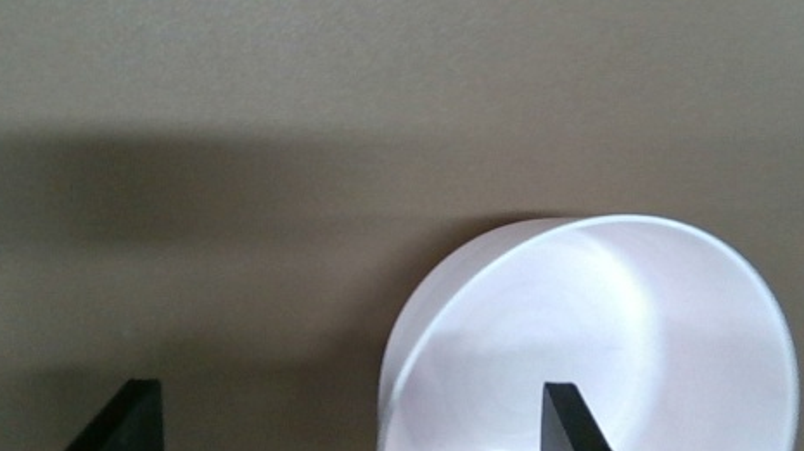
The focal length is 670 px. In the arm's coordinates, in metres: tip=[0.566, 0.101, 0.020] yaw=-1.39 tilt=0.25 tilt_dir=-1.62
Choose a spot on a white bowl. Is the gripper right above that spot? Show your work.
White bowl: at (642, 310)
Where the gripper would land: (335, 345)
Error right in the image ≈ 0.096 m
Error up in the image ≈ 0.002 m
Image right, in the arm's axes = (cos(yaw), sin(yaw)) = (cos(-1.39), sin(-1.39)) = (0.180, -0.984)
Image up, in the arm's axes = (-sin(yaw), cos(yaw)) = (0.984, 0.180)
Move = error right · image right + error up · image up = 0.096 · (0.180, -0.984) + 0.002 · (0.984, 0.180) = (0.019, -0.094) m
Goal = tip + move = (0.566, 0.101) + (0.019, -0.094) = (0.585, 0.007) m
Distance to move = √(0.019² + (-0.094)²) = 0.096 m
Lined up (within 0.02 m)? 0.096 ≥ 0.02, so no
